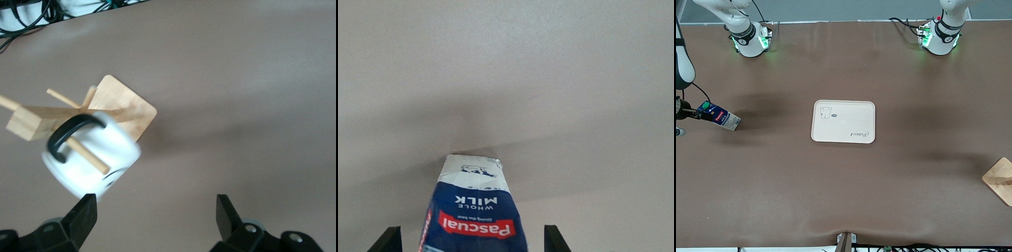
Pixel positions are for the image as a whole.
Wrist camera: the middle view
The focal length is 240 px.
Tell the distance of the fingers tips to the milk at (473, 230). approx. 1 millimetre
